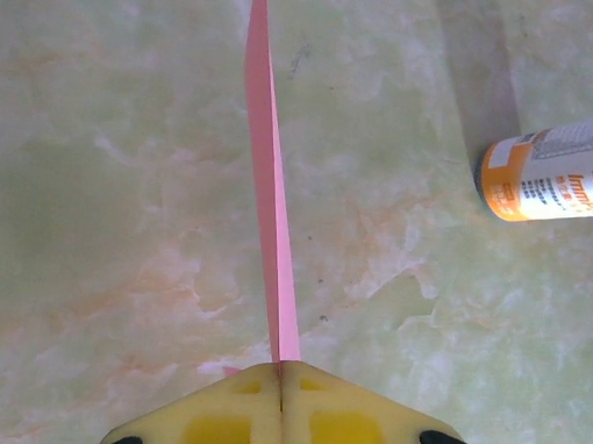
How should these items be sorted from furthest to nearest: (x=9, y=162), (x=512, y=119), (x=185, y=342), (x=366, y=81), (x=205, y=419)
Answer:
1. (x=512, y=119)
2. (x=366, y=81)
3. (x=185, y=342)
4. (x=9, y=162)
5. (x=205, y=419)

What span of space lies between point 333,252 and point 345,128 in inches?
2.70

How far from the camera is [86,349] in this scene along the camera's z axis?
0.597ft

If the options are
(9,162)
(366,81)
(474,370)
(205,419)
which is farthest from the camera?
(474,370)

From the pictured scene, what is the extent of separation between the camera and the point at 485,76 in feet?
1.00

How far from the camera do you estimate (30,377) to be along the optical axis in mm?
172

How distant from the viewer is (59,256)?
179mm

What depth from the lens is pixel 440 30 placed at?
28.8 centimetres

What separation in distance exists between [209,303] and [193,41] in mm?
124

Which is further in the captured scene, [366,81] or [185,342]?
[366,81]

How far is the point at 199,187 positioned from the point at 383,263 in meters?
0.11

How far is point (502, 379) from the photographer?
294 millimetres

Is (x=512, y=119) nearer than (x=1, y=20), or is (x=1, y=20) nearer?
(x=1, y=20)

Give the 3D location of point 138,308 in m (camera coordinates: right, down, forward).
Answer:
(-0.068, 0.037, 0.193)

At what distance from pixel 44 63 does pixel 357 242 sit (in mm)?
172

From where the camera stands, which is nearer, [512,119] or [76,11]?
[76,11]

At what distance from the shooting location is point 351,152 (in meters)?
0.25

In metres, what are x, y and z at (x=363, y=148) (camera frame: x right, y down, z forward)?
(0.037, -0.041, 0.254)

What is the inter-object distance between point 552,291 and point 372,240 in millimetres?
157

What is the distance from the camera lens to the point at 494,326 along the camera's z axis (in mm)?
293

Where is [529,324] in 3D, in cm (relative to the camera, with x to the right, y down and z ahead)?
(15.4, 6.8, 30.9)

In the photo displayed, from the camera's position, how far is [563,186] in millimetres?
244

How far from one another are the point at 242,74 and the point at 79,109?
78 mm
